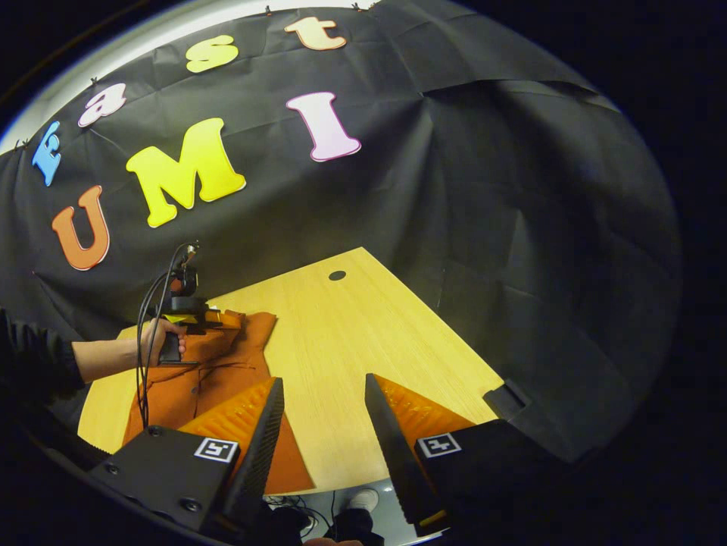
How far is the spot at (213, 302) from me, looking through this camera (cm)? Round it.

Looks like 73 cm.

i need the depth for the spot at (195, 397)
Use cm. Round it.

The depth is 35 cm.

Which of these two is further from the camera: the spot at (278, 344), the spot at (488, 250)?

The spot at (488, 250).

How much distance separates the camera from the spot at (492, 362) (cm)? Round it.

The depth is 82 cm.

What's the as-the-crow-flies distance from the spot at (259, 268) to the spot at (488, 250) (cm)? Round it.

~79 cm

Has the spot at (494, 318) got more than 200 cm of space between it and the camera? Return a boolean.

False

